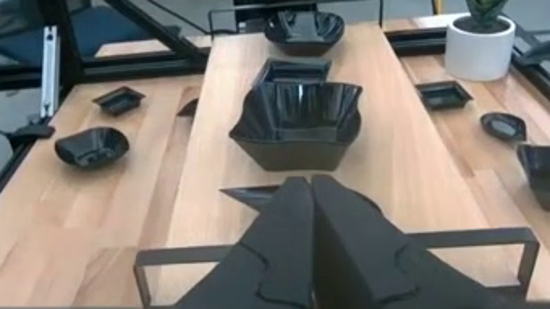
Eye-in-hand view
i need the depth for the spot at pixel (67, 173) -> 66.0 cm
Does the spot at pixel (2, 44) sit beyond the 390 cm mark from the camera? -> no
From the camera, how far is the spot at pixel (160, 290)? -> 28.9 cm
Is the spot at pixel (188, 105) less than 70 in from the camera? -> yes
